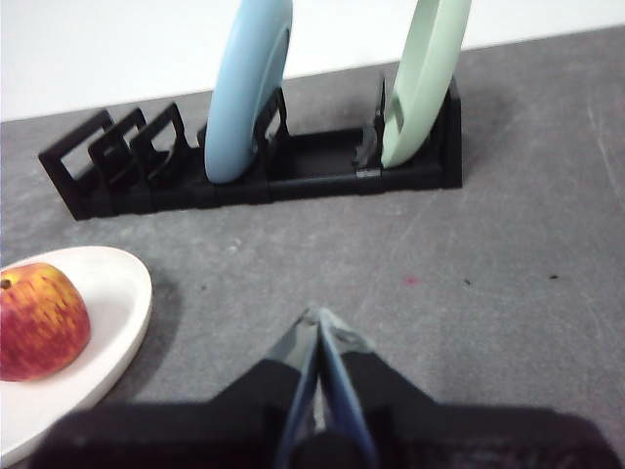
The range from the camera to the apple at pixel column 39, row 320 is 26.5 cm.
From the camera's viewpoint, the closer of point column 85, row 343 and point column 534, row 166 is point column 85, row 343.
The z-distance from the camera to point column 555, row 240 is 30.9 cm.
The actual distance between the apple at pixel column 39, row 320 and point column 428, row 338 is close to 23.3 cm.
The depth of point column 428, row 338 is 26.3 cm.
